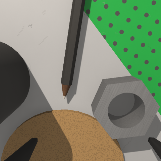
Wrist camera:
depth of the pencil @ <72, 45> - 107 mm
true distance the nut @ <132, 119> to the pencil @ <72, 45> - 68 mm
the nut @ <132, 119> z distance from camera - 113 mm
